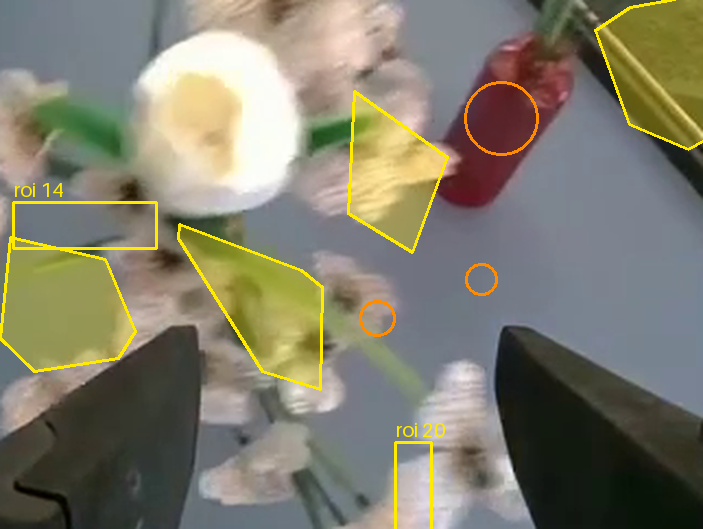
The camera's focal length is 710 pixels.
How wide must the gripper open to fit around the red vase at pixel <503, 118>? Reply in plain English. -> Just about 4.8 cm.
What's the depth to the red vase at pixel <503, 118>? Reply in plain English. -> Roughly 41.2 cm from the viewpoint.
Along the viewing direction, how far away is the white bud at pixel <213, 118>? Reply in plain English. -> Estimated at 12.5 cm.
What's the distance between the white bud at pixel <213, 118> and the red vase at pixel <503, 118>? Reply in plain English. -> Best guess: 32.3 cm.
